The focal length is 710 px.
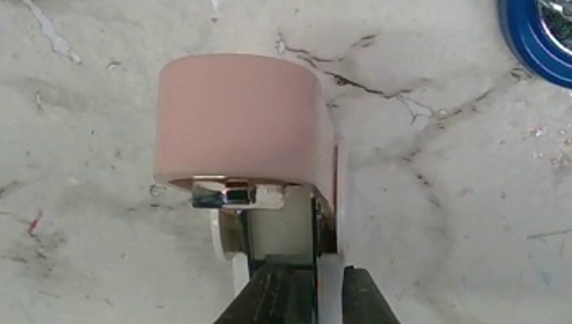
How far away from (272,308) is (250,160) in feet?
0.113

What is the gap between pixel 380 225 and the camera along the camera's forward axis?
166 mm

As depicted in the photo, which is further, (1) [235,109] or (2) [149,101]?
(2) [149,101]

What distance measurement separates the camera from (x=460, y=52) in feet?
0.488

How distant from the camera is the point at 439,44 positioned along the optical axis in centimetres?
14.9

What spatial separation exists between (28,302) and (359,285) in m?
0.099

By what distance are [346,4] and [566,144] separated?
0.189 ft

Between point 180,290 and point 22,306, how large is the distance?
0.042m

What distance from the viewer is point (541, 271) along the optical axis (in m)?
0.166

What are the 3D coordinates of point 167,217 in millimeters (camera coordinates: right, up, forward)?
(-28, -13, 172)

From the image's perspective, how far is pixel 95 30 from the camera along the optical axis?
6.15 inches

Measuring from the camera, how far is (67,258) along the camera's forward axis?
0.589ft

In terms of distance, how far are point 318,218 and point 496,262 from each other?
0.164 ft

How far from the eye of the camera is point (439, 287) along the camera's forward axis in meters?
0.171

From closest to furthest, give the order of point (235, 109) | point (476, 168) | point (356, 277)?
point (235, 109) → point (356, 277) → point (476, 168)

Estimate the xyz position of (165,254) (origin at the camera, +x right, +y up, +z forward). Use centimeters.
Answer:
(-2.9, -2.3, 17.6)

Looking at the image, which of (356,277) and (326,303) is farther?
(326,303)

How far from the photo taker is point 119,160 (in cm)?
16.7

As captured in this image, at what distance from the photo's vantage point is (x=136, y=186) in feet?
0.556

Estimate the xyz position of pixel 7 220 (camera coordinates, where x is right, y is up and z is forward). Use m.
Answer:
(-0.067, -0.014, 0.177)

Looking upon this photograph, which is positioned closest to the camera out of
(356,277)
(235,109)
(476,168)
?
(235,109)

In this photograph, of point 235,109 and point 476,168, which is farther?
point 476,168

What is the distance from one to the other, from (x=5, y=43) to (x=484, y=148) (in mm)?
108
